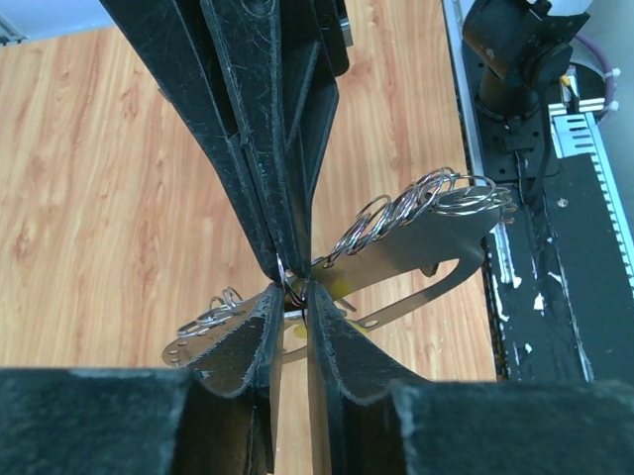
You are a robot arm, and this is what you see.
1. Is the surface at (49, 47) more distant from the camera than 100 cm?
no
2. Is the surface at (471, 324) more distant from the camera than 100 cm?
no
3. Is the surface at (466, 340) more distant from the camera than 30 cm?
yes
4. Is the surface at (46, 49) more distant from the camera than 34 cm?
yes
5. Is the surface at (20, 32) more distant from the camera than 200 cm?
no
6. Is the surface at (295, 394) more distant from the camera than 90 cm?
no
